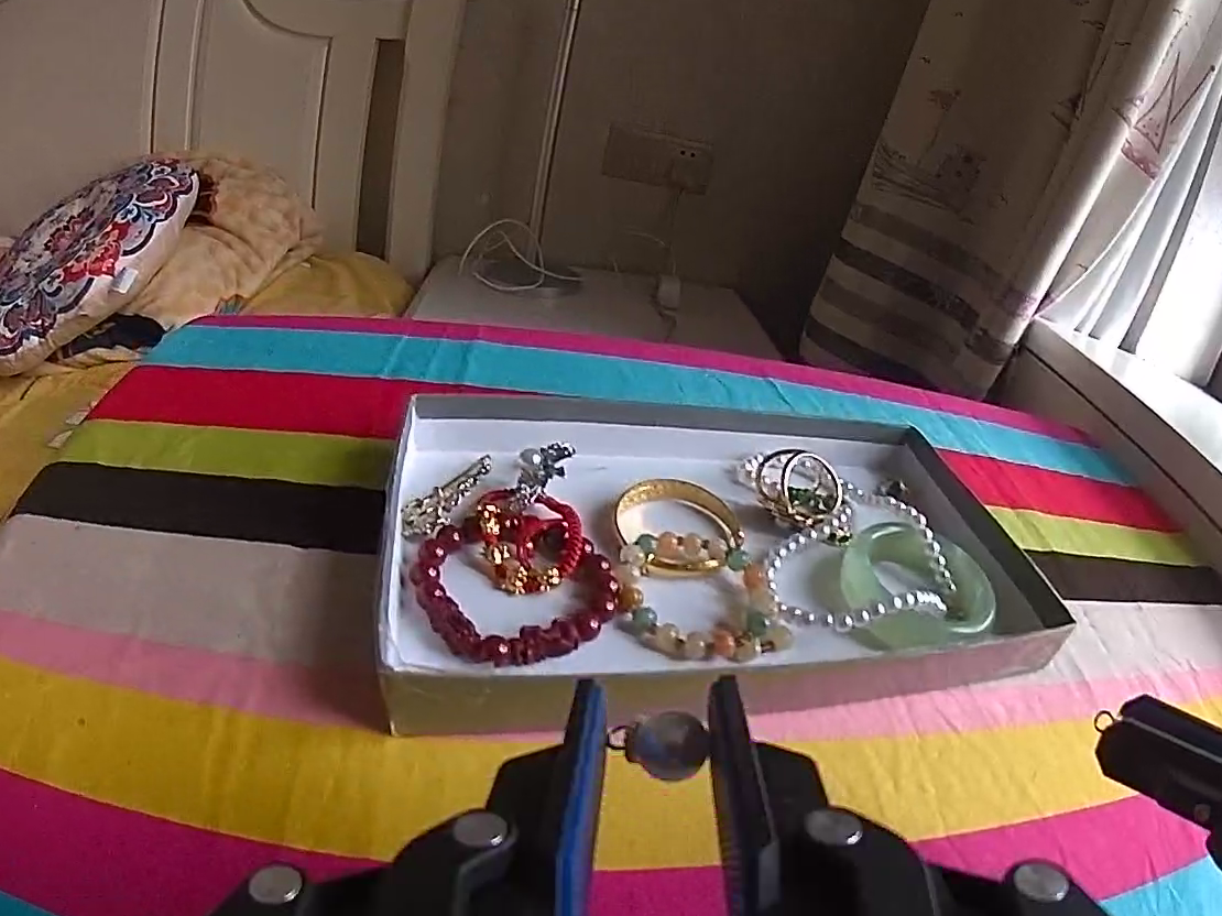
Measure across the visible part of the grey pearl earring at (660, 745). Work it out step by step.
Real span ≈ 1.3 cm
Edges: (648, 716), (677, 781)
Apparent span = √((677 - 648)² + (781 - 716)²) = 71 px
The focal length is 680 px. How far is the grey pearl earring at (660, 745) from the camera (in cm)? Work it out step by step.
Distance = focal length · real span / apparent span = 680 · 1.3 / 71 = 12.5 cm
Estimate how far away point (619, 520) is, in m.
0.30
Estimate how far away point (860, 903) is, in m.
0.07
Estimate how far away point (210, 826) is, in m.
0.16
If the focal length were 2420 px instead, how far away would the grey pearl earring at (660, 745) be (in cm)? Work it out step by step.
Distance = focal length · real span / apparent span = 2420 · 1.3 / 71 = 44.3 cm
